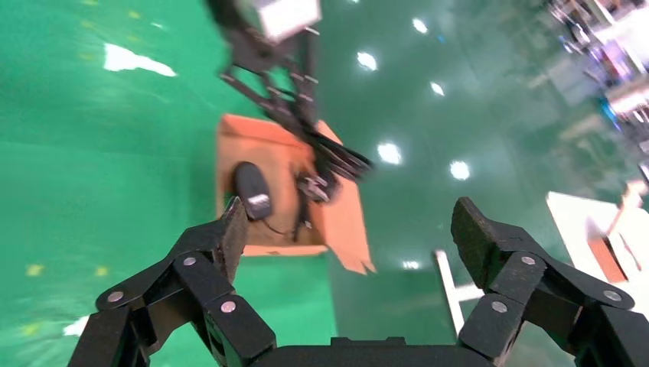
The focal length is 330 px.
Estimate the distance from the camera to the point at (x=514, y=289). 3.5 inches
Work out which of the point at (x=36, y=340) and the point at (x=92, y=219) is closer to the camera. The point at (x=36, y=340)
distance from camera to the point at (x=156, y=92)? 23.6 inches
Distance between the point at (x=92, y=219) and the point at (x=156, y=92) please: 10.0 inches
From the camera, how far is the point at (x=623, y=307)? 3.3 inches
